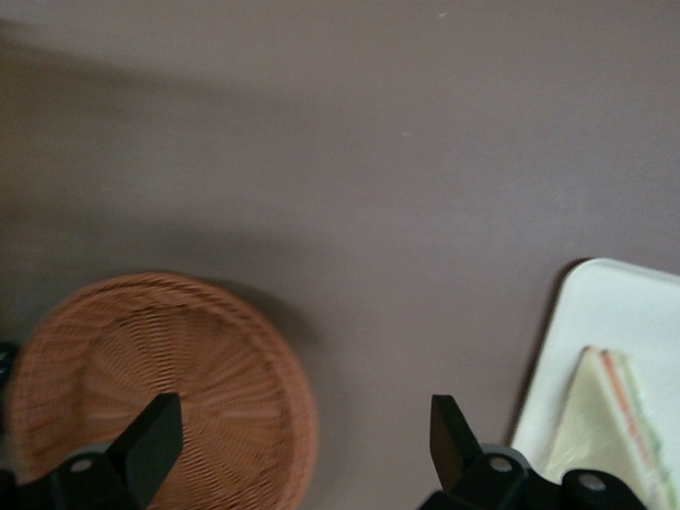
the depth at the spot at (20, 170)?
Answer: Approximately 430 millimeters.
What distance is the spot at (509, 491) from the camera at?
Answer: Approximately 92 millimeters.
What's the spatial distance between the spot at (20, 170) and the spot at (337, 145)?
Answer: Approximately 322 millimeters.
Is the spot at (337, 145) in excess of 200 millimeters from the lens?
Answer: Yep.
